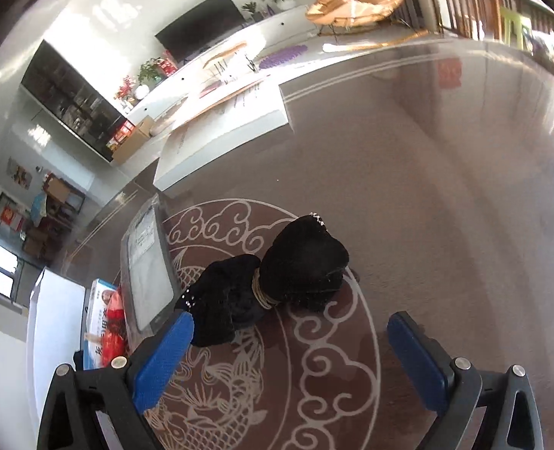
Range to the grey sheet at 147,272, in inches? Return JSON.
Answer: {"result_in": 8.8}
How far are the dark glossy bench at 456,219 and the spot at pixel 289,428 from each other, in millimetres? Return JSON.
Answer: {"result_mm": 177}
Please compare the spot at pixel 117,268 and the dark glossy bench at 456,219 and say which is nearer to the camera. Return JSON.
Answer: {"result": "dark glossy bench at 456,219"}
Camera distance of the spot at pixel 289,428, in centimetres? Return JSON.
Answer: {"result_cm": 10.7}
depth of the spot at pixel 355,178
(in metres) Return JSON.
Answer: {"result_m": 0.178}
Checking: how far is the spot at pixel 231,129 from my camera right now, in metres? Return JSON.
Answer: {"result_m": 0.260}
